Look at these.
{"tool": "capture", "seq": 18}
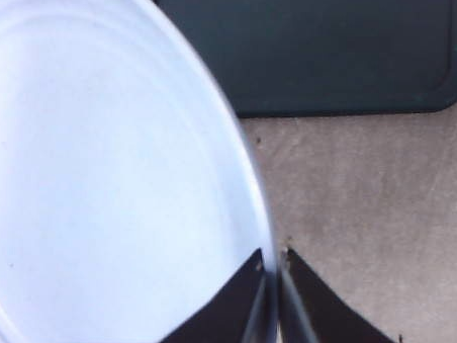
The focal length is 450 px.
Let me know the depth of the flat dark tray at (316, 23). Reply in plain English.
It's 13.3 inches away.
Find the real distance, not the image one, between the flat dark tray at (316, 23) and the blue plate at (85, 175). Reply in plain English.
It's about 9.1 inches.
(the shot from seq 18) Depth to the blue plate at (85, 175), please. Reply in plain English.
I'd estimate 7.0 inches.
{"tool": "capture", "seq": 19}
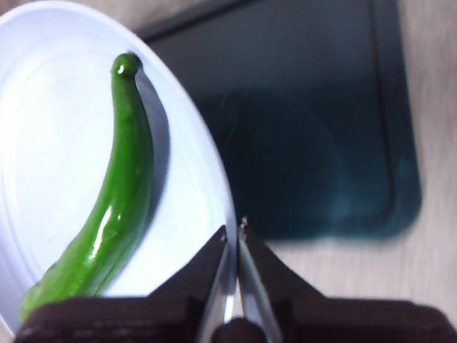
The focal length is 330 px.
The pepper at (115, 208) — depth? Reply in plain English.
Approximately 5.7 inches.
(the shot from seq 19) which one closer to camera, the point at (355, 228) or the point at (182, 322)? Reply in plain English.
The closer one is the point at (182, 322).
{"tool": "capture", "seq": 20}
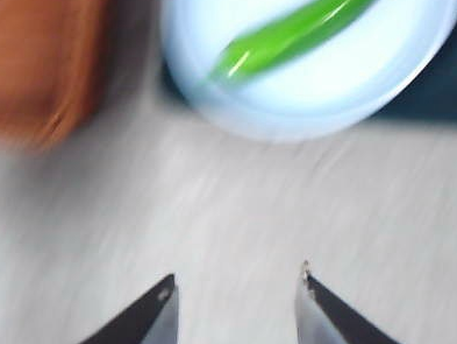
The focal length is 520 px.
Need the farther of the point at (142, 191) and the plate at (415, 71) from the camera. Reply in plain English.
the point at (142, 191)
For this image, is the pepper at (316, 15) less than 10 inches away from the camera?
No.
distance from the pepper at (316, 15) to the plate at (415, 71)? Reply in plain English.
Close to 2.8 inches.
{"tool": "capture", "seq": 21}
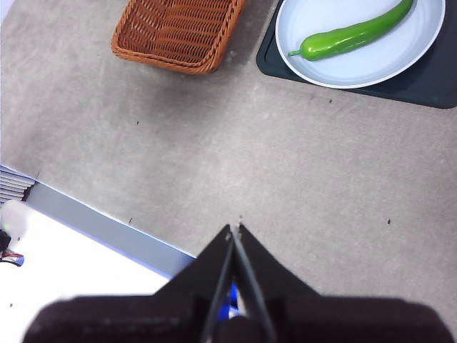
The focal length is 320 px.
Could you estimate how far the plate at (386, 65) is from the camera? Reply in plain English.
About 15.7 inches from the camera.
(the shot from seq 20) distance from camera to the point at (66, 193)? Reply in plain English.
About 17.4 inches.
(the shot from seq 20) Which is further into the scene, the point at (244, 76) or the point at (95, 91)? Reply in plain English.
The farther one is the point at (95, 91).
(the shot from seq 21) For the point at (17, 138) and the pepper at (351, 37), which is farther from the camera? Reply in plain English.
That would be the point at (17, 138).
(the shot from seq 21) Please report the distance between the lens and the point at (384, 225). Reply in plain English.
14.2 inches.
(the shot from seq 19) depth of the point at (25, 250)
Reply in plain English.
Roughly 8.1 inches.
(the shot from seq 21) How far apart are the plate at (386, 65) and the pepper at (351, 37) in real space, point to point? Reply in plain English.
Best guess: 2.2 inches.
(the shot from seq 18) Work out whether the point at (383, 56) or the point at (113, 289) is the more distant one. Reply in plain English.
My answer is the point at (383, 56).
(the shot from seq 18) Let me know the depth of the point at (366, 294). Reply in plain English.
It's 11.1 inches away.
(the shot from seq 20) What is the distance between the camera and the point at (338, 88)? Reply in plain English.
It's about 13.8 inches away.
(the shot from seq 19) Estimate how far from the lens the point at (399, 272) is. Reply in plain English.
Roughly 6.9 inches from the viewpoint.
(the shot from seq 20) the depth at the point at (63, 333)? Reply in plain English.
Estimated at 16.8 inches.
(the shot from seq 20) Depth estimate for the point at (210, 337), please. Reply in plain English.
That's 14.7 inches.
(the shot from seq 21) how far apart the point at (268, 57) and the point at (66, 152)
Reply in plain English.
Around 14.8 inches.
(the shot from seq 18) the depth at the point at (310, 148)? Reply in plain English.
Estimated at 12.6 inches.
